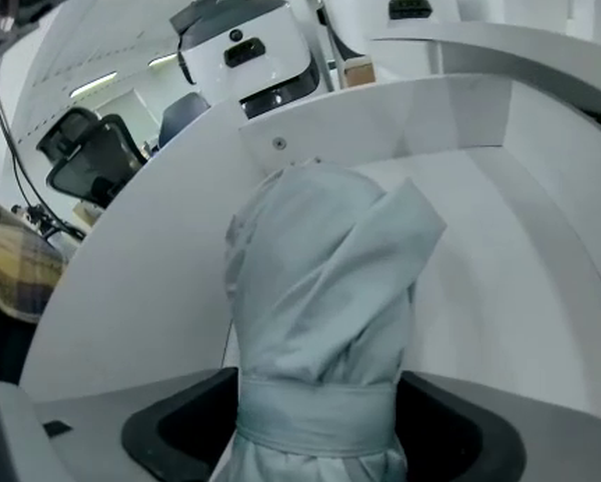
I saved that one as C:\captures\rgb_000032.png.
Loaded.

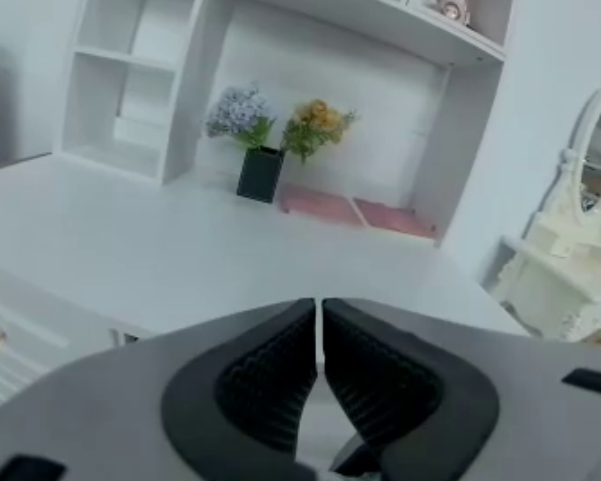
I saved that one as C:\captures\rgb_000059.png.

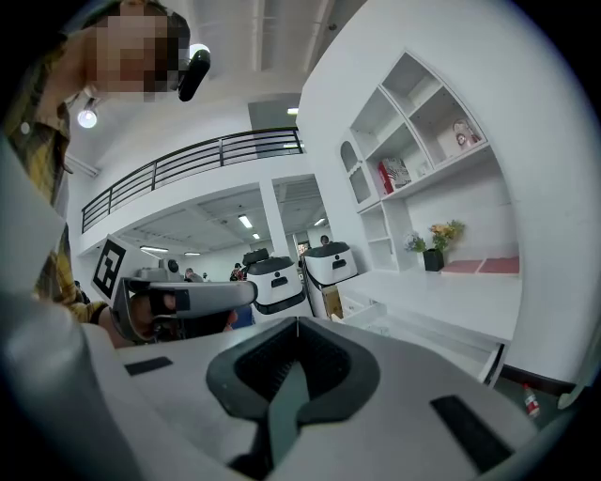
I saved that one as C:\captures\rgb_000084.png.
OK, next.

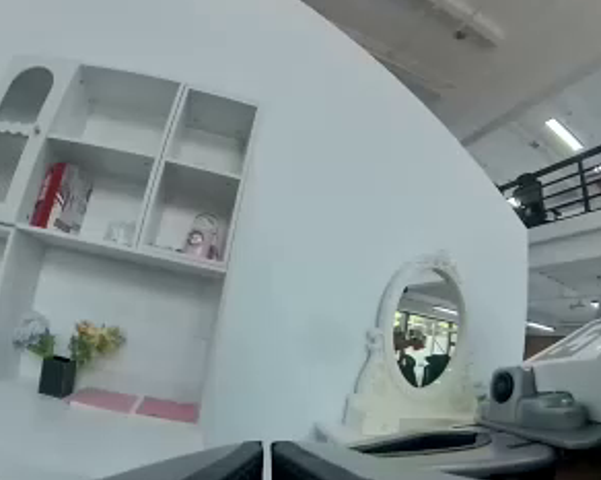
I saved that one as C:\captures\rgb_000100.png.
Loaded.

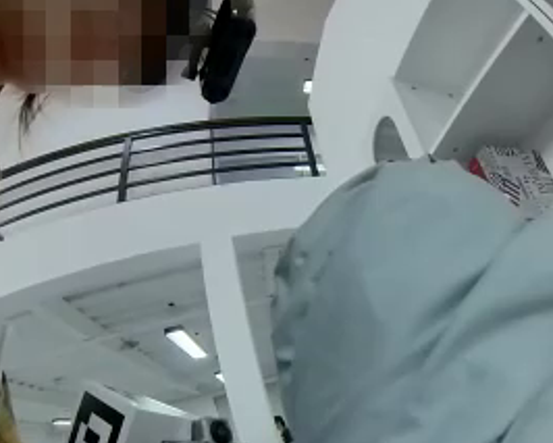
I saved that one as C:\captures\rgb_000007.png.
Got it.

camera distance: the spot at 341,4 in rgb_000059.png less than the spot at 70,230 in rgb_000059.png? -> no
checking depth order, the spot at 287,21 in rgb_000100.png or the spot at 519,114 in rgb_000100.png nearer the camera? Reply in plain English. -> That would be the spot at 287,21 in rgb_000100.png.
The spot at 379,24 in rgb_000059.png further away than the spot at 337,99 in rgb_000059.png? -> no
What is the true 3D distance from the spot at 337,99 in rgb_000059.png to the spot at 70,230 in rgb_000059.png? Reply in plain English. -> It's about 69.2 centimetres.
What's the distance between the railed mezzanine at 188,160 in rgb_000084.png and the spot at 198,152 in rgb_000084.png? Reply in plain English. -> About 26.1 centimetres.
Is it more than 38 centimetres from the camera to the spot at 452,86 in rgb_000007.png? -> yes
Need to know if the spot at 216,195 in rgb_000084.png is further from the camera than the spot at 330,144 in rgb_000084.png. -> yes
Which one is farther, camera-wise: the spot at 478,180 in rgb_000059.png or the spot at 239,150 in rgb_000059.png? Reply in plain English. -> The spot at 478,180 in rgb_000059.png is further away.
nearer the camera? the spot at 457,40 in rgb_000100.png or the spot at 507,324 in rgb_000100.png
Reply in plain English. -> The spot at 507,324 in rgb_000100.png.
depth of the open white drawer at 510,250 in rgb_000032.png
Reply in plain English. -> I'd say 10.6 centimetres.
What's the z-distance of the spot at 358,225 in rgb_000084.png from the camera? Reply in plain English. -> Looks like 154.5 centimetres.
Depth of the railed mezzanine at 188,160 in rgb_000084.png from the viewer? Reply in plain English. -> 218.3 centimetres.
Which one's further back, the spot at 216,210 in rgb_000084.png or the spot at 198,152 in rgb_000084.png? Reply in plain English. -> Looks like the spot at 216,210 in rgb_000084.png.
